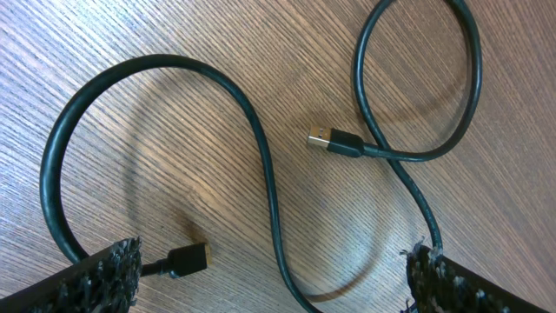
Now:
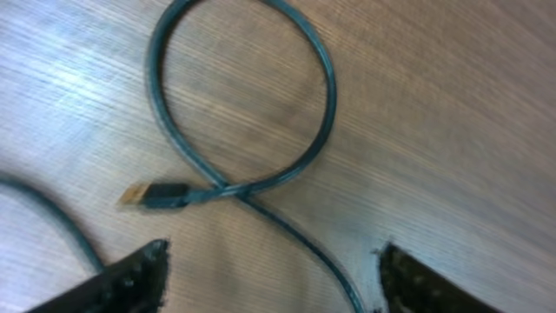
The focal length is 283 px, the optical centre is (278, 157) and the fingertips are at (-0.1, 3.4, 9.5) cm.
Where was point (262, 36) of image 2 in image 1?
[441, 37]
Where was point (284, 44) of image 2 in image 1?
[452, 49]
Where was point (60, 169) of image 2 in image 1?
[271, 93]
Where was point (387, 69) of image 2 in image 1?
[509, 94]
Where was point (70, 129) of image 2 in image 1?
[289, 64]
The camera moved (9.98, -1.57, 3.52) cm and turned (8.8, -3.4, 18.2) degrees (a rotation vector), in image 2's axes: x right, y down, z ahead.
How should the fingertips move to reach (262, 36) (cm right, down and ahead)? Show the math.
Match in image 1: (441, 37)
Lens distortion: small
With the camera's turn undone = (441, 37) rotated by (-8.8, 3.4, -18.2) degrees = (414, 37)
Parallax in x = 414 - 262 = 152 px
Pixels from centre = 414 - 278 = 136 px
Depth = (focal length * move right - pixels from centre * move ahead) / parallax = (283 * 9.98 - 136 * 3.52) / 152 = (2824.34 - 478.72) / 152 = 2345.62 / 152 = 15.4 cm
Right of the camera = (x - centre x) * depth / focal length = (262 - 278) * 15.4 / 283 = -0.9 cm
Down from the camera = (y - centre y) * depth / focal length = (36 - 157) * 15.4 / 283 = -6.6 cm
Offset = (right, down, depth) - fingertips = (-0.9, -6.6, 15.4) - (-0.1, 3.4, 9.5) = (-0.8, -10.0, 5.9) cm
Would the fingertips close on that exact spot? no
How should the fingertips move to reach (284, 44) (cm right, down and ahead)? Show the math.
Match in image 1: (452, 49)
Lens distortion: small
With the camera's turn undone = (452, 49) rotated by (-8.8, 3.4, -18.2) degrees = (429, 44)
Parallax in x = 429 - 284 = 145 px
Pixels from centre = 429 - 278 = 151 px
Depth = (focal length * move right - pixels from centre * move ahead) / parallax = (283 * 9.98 - 151 * 3.52) / 145 = (2824.34 - 531.52) / 145 = 2292.82 / 145 = 15.8 cm
Right of the camera = (x - centre x) * depth / focal length = (284 - 278) * 15.8 / 283 = 0.3 cm
Down from the camera = (y - centre y) * depth / focal length = (44 - 157) * 15.8 / 283 = -6.3 cm
Offset = (right, down, depth) - fingertips = (0.3, -6.3, 15.8) - (-0.1, 3.4, 9.5) = (0.4, -9.7, 6.3) cm
Would the fingertips close on that exact spot? no
